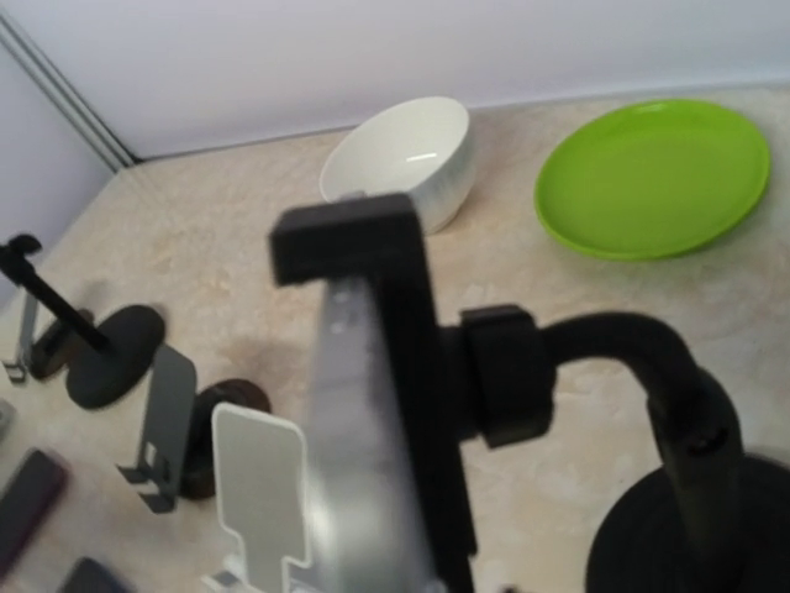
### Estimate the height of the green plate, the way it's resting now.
0.017 m

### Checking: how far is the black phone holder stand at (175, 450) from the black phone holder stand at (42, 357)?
0.327 m

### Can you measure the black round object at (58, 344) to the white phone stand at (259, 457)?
0.441 m

